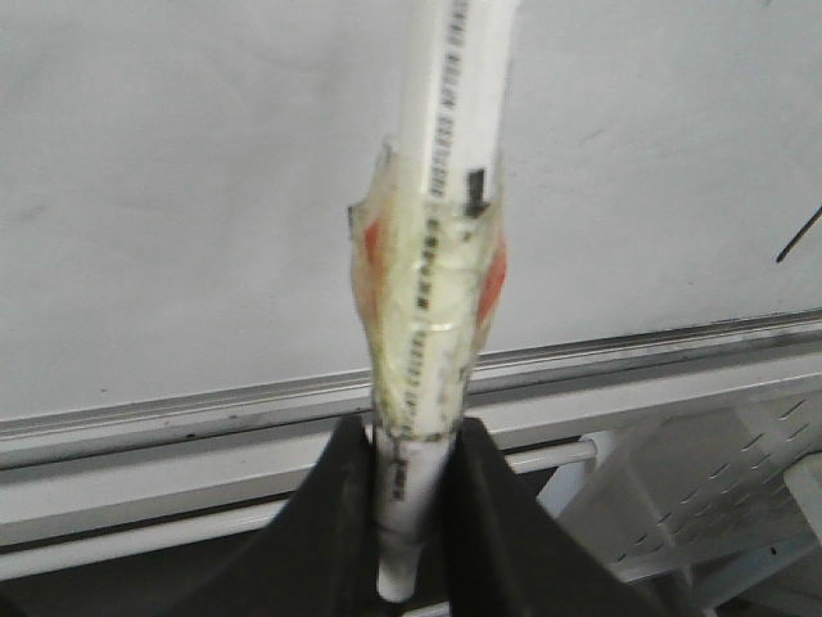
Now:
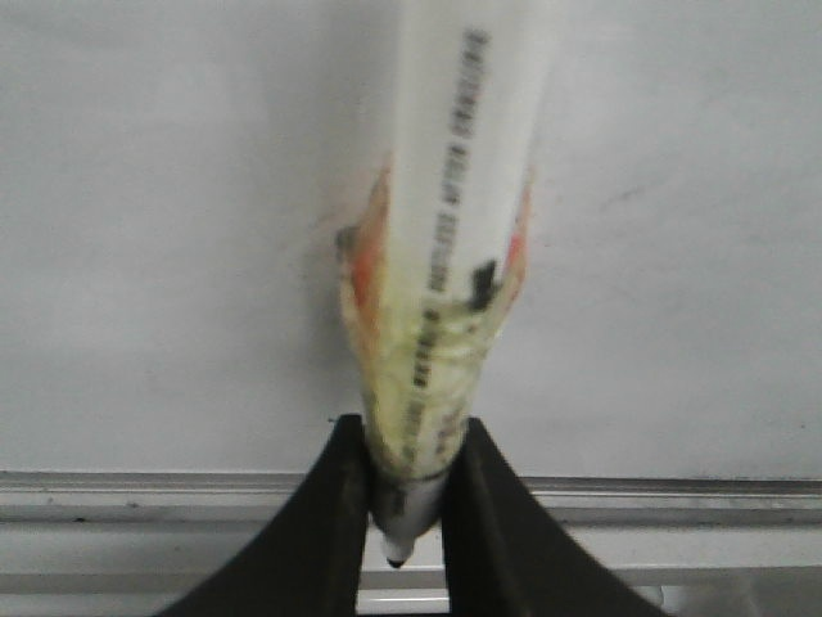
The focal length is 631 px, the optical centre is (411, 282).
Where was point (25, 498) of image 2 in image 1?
[147, 424]
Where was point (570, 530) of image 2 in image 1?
[538, 394]
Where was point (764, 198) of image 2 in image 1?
[668, 130]
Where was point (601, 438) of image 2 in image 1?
[566, 311]
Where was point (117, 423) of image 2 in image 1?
[236, 345]
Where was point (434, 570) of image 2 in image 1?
hidden
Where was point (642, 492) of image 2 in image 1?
[590, 351]
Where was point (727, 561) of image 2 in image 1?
[643, 402]
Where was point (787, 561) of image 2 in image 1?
[684, 395]
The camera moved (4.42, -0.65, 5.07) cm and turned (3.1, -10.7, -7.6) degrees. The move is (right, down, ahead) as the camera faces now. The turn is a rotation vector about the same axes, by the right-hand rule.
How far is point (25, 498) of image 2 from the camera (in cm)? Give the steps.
Same point in image 1: (147, 424)
Lens distortion: small
Corrected for the turn = (147, 424) rotated by (-3.1, 10.7, 7.6) degrees = (257, 424)
Disparity in x = 257 - 25 = 232 px
Pixels from centre = 257 - 411 = -154 px
Depth = (focal length * move right - pixels from centre * move ahead) / disparity = (631 * 4.42 - (-154) * 5.07) / 232 = (2789.02 - (-780.78)) / 232 = 3569.8 / 232 = 15.4 cm
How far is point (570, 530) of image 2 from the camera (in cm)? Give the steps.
Same point in image 1: (538, 394)
Lens distortion: small
Corrected for the turn = (538, 394) rotated by (-3.1, 10.7, 7.6) degrees = (649, 462)
Disparity in x = 649 - 570 = 79 px
Pixels from centre = 649 - 411 = 238 px
Depth = (focal length * move right - pixels from centre * move ahead) / disparity = (631 * 4.42 - 238 * 5.07) / 79 = (2789.02 - 1206.66) / 79 = 1582.36 / 79 = 20.0 cm
